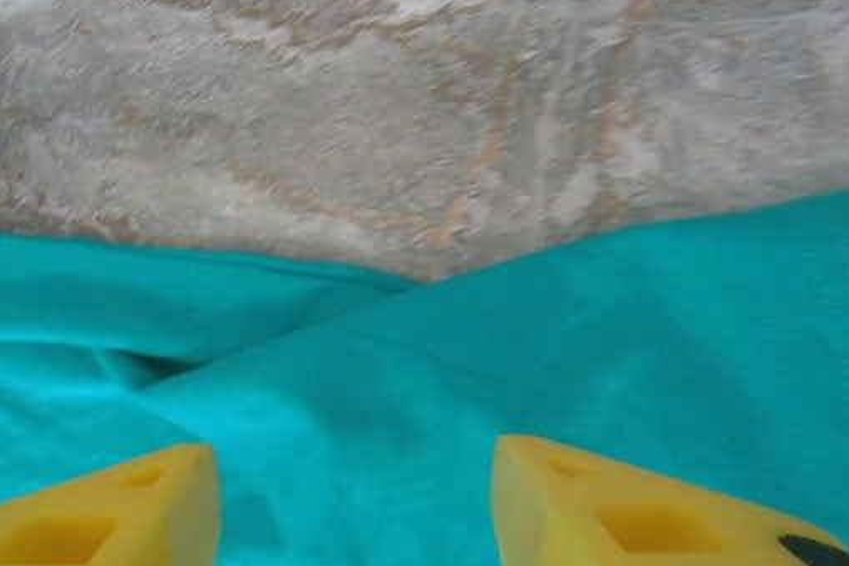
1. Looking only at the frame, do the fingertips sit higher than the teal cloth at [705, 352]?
No.
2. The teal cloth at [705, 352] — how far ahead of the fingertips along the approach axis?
5.2 centimetres.
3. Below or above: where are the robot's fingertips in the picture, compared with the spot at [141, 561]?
Above.
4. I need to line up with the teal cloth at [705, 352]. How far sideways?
8.1 centimetres right.
